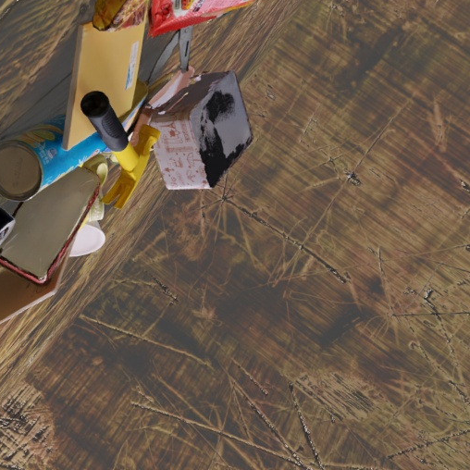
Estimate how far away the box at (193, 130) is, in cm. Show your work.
Endpoints: (201, 73), (201, 189)
Real size ≈ 17.9 cm
Size in pixels = 189 - 73 = 116 px
Focal length ≈ 850 px
Depth = focal length · real size / size in pixels = 850 · 17.9 / 116 = 131.2 cm
